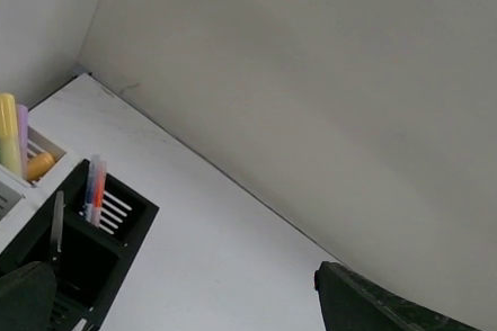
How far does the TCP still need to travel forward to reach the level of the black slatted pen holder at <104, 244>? Approx. 185 millimeters
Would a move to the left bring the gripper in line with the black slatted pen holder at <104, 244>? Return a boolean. True
